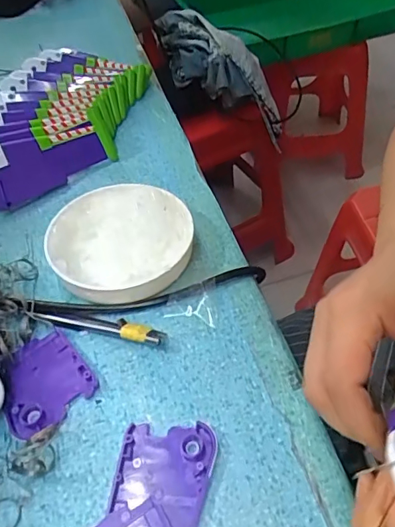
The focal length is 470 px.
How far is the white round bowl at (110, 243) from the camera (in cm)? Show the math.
Endpoints: (43, 243), (193, 243)
True span: about 11.5 cm
Span in the image = 193 - 43 = 150 px
Distance = focal length * true span / span in the image = 470 * 11.5 / 150 = 36.0 cm
